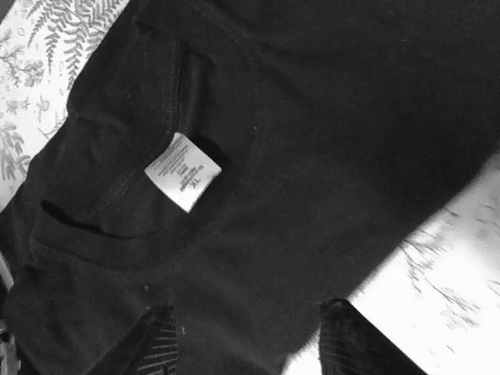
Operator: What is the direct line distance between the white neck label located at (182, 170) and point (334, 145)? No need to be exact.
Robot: 0.08 m
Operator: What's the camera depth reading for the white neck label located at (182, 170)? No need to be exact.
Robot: 0.22 m
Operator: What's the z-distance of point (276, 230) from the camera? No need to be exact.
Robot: 0.21 m
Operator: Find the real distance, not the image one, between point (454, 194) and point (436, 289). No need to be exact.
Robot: 0.04 m
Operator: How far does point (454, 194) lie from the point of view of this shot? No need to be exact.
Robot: 0.18 m
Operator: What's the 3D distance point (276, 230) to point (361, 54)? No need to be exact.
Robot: 0.09 m
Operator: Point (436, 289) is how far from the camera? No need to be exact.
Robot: 0.18 m
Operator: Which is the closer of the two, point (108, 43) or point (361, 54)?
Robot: point (361, 54)
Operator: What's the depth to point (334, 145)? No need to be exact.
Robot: 0.20 m
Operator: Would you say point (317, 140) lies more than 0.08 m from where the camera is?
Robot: yes
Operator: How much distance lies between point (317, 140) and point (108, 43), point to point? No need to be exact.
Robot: 0.17 m
